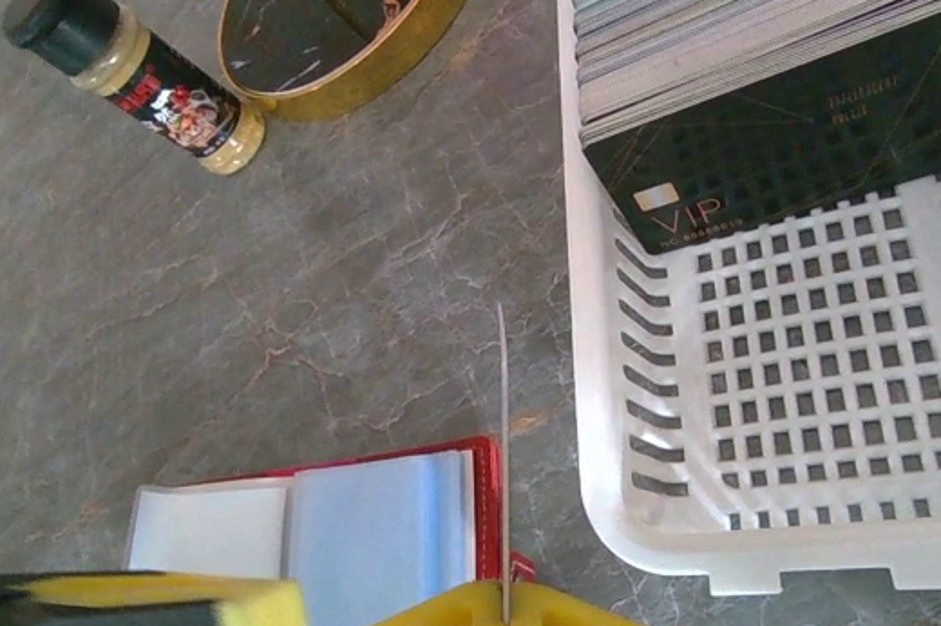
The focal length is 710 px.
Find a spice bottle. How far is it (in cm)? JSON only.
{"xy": [58, 17], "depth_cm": 27.6}
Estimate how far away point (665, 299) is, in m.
0.219
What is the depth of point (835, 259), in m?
0.197
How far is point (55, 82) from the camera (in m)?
0.510
